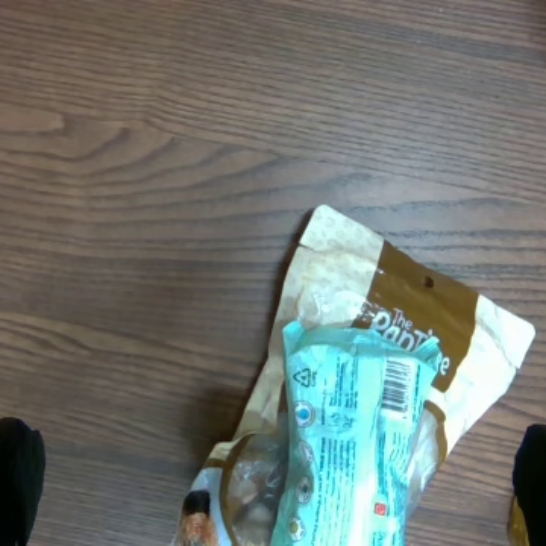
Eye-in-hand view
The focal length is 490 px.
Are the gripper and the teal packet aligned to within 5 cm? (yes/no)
No

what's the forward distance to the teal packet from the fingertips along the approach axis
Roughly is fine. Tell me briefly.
Approximately 12 cm.

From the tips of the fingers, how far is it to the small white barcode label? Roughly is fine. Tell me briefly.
approx 16 cm

